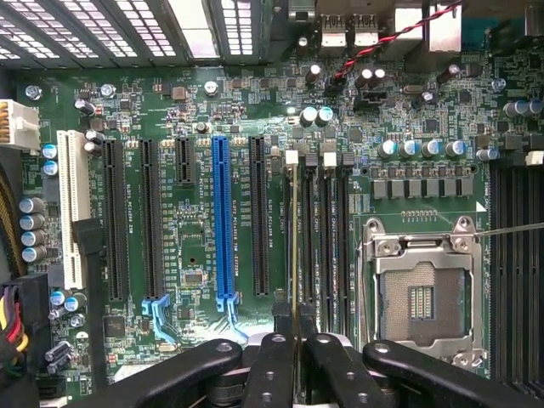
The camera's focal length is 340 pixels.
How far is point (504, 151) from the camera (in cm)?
19.8
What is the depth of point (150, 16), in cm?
13.9
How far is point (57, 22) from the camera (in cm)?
14.3
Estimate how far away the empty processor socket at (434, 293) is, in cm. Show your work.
Real span: about 7.6 cm
Edge pixels: (357, 295), (481, 293)
Span in the image = sqrt((481 - 357)^2 + (295 - 293)^2) = 124 px
Distance = focal length * real span / span in the image = 340 * 7.6 / 124 = 20.8 cm
